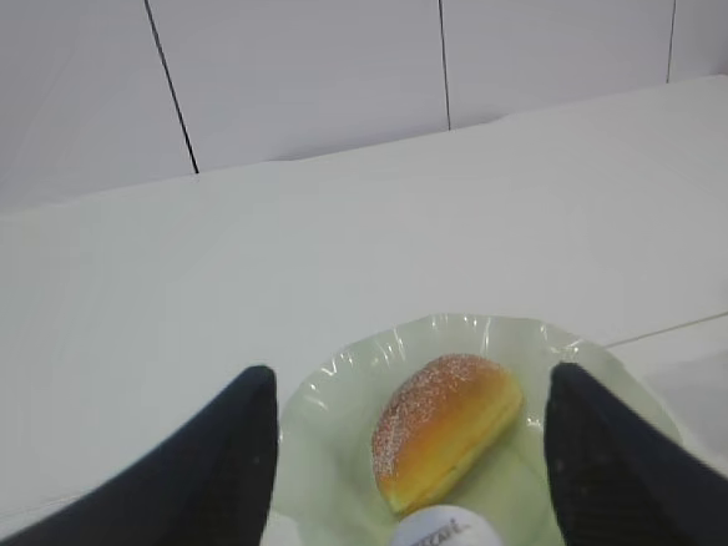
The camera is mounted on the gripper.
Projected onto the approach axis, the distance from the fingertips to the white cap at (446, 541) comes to 0.016 m.
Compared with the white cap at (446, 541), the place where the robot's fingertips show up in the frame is higher.
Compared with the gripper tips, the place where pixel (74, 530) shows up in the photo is lower.
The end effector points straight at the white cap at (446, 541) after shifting 0.009 m to the right and 0.051 m down.
